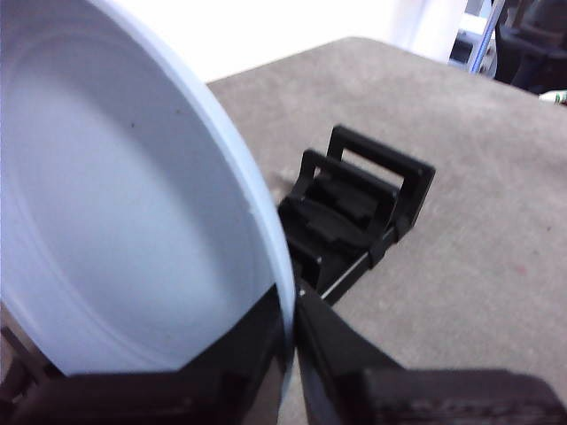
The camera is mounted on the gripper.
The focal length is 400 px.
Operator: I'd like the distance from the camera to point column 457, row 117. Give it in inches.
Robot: 25.2 inches
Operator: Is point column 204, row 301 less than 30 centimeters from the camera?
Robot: Yes
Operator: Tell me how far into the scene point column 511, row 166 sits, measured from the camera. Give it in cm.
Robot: 54.6 centimeters
